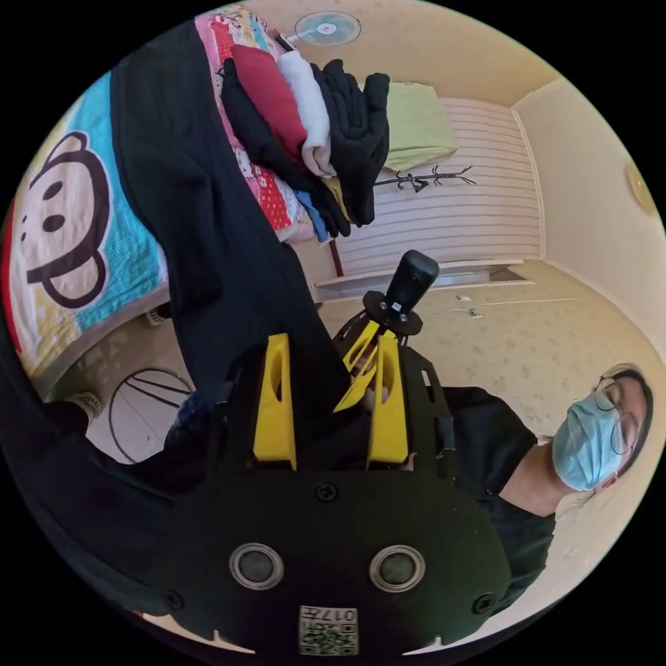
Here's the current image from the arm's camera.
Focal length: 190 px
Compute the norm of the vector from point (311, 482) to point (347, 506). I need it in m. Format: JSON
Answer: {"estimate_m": 0.013}
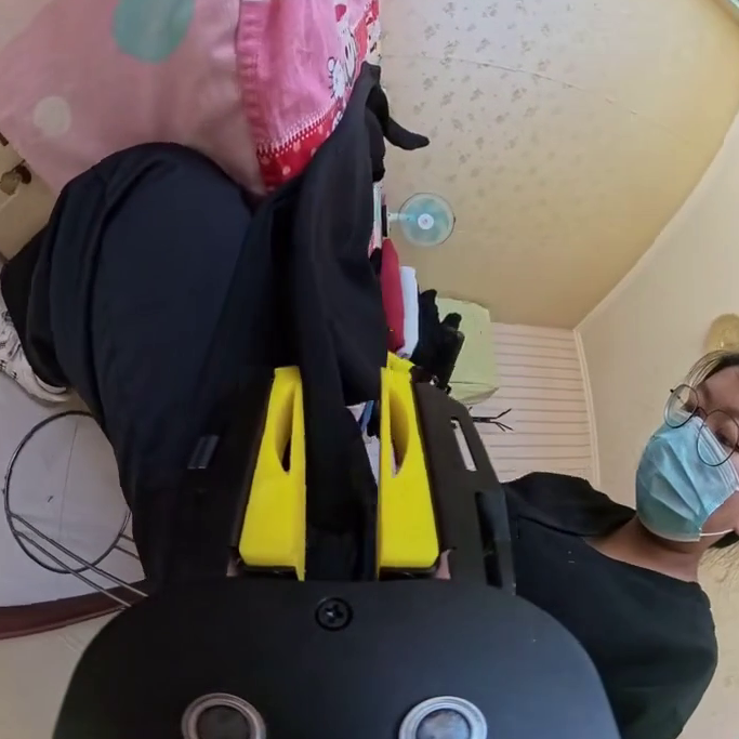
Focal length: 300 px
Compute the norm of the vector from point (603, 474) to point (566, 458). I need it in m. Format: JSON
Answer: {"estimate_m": 0.443}
